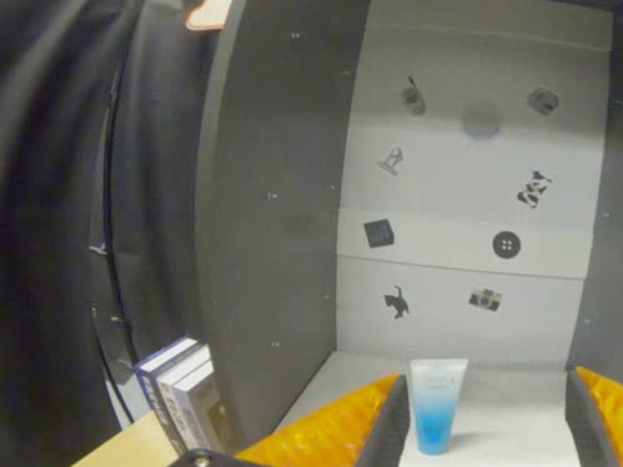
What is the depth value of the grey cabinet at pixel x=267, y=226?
The grey cabinet at pixel x=267, y=226 sits about 0.376 meters away.
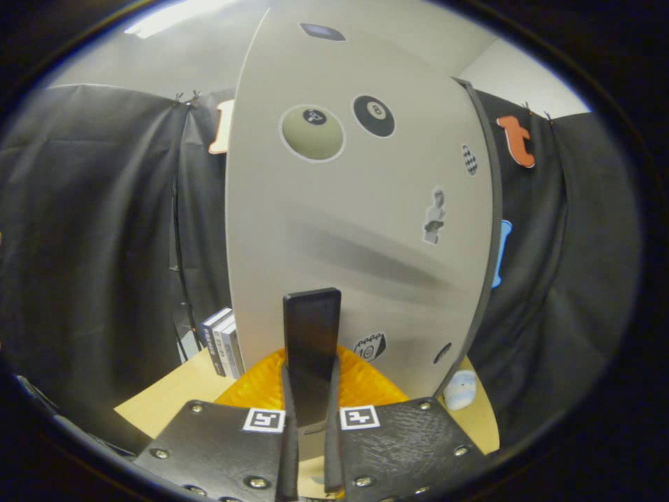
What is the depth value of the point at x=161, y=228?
The point at x=161, y=228 sits about 0.684 meters away.
